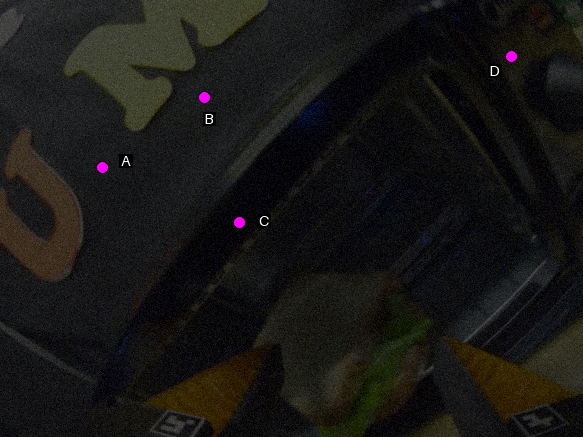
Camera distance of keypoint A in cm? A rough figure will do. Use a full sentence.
Keypoint A sits 56 centimetres from the camera.

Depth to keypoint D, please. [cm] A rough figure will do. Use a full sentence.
Keypoint D is at a depth of 7 centimetres.

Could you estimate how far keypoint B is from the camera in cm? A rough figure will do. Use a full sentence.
The range from the camera to keypoint B is 52 centimetres.

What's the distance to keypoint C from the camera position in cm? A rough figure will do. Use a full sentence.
The estimated depth of keypoint C from the camera is 9 centimetres.

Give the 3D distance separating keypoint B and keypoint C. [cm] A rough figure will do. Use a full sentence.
The direct distance between keypoint B and keypoint C works out to 52 centimetres.

